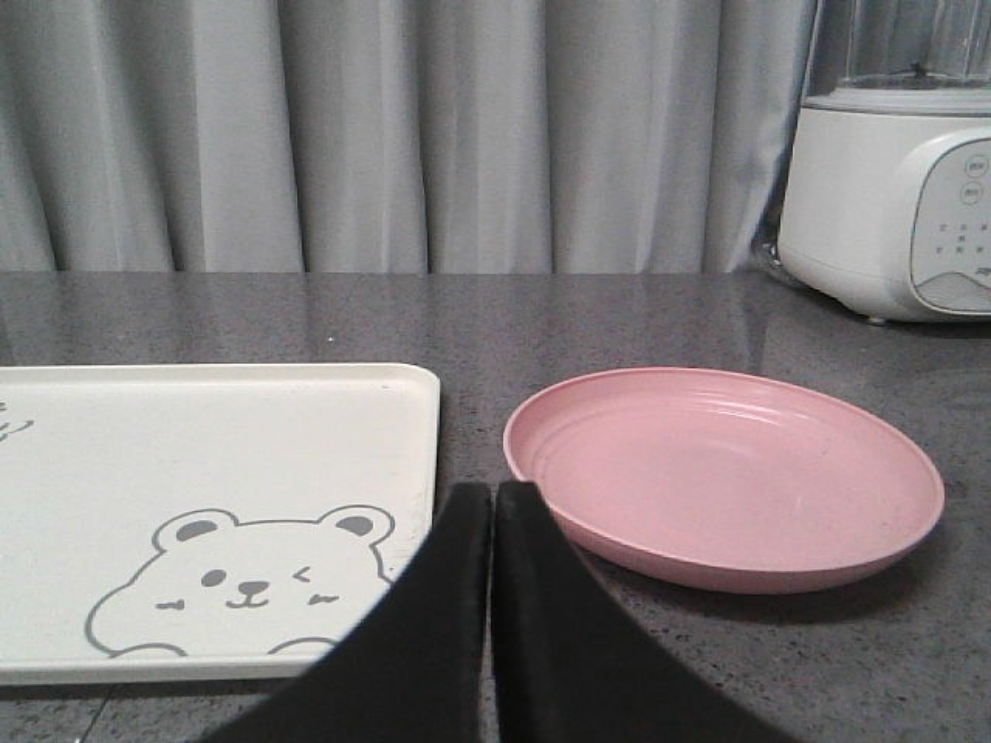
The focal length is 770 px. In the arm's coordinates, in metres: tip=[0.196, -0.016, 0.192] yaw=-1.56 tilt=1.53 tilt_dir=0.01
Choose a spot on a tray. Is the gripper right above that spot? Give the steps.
Tray: at (703, 479)
Where the gripper would land: below the picture
Error right in the picture ≈ 0.104 m
Error up in the picture ≈ 0.227 m
Picture right, in the arm's axes = (cos(yaw), sin(yaw)) = (cos(-1.56), sin(-1.56)) = (0.011, -1.000)
Picture up, in the arm's axes = (-sin(yaw), cos(yaw)) = (1.000, 0.011)
Move = error right × picture right + error up × picture up = 0.104 × (0.011, -1.000) + 0.227 × (1.000, 0.011) = (0.228, -0.102) m
Target = tip + move = (0.196, -0.016) + (0.228, -0.102) = (0.424, -0.118) m
Distance to move = √(0.228² + (-0.102)²) = 0.250 m
Lined up (within 0.02 m)? 0.250 ≥ 0.02, so no
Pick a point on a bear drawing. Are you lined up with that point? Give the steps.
Bear drawing: at (228, 587)
Where the gripper would land: below the picture
Error right in the picture ≈ -0.104 m
Error up in the picture ≈ 0.146 m
Picture right, in the arm's axes = (cos(yaw), sin(yaw)) = (cos(-1.56), sin(-1.56)) = (0.011, -1.000)
Picture up, in the arm's axes = (-sin(yaw), cos(yaw)) = (1.000, 0.011)
Move = error right × picture right + error up × picture up = -0.104 × (0.011, -1.000) + 0.146 × (1.000, 0.011) = (0.145, 0.106) m
Target = tip + move = (0.196, -0.016) + (0.145, 0.106) = (0.341, 0.090) m
Distance to move = √(0.145² + 0.106²) = 0.180 m
Lined up (within 0.02 m)? 0.180 ≥ 0.02, so no
